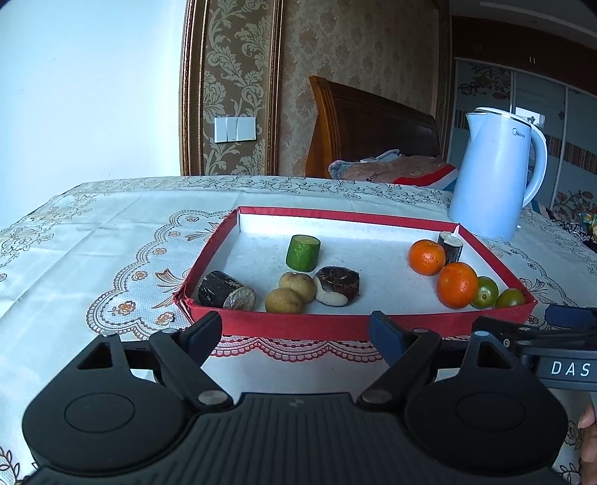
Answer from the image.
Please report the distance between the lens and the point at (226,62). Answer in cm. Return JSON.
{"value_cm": 78.5}
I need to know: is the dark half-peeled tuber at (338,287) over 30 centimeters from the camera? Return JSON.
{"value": false}
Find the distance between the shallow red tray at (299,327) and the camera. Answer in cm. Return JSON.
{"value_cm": 19.0}
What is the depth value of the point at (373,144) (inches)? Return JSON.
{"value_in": 58.1}
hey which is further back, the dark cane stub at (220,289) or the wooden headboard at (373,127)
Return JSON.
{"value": "wooden headboard"}
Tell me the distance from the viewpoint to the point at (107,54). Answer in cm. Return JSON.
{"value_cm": 55.4}
